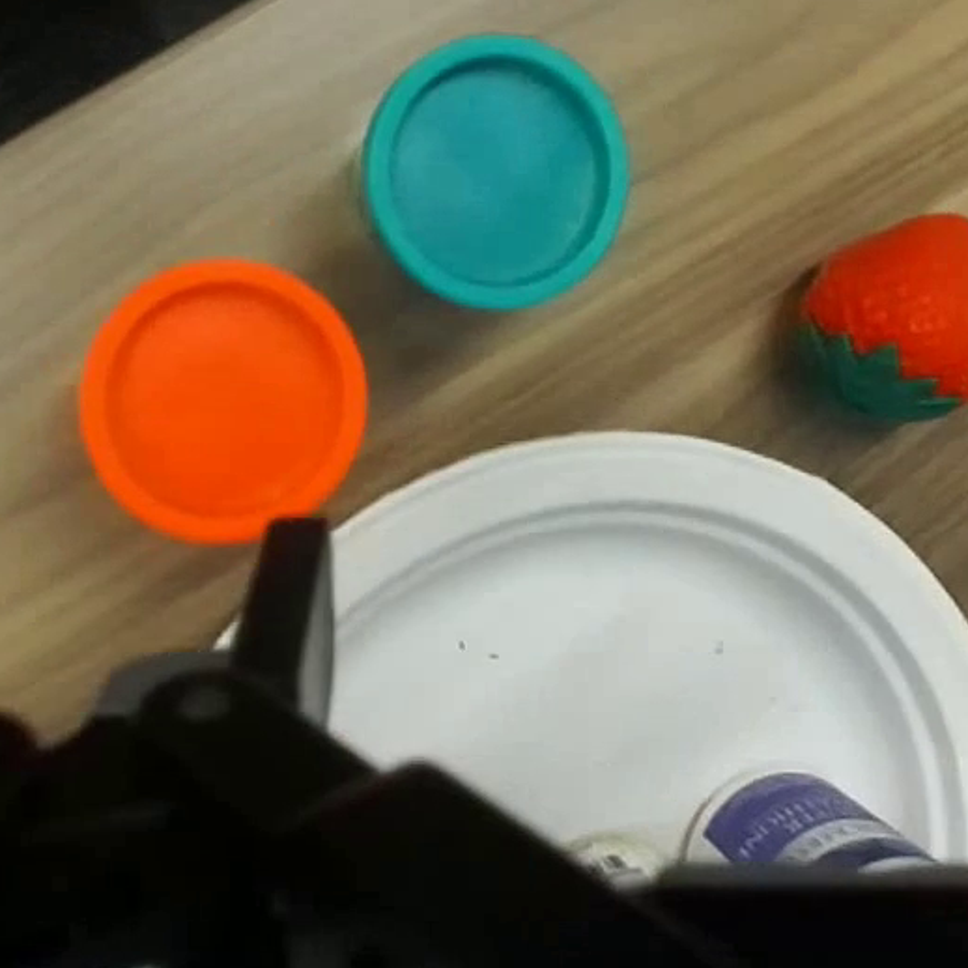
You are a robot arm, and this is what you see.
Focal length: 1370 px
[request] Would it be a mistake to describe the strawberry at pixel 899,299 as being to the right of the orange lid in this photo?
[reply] no
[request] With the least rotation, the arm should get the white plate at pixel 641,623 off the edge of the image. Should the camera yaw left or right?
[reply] left
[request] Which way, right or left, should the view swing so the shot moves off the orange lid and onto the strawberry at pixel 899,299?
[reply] right
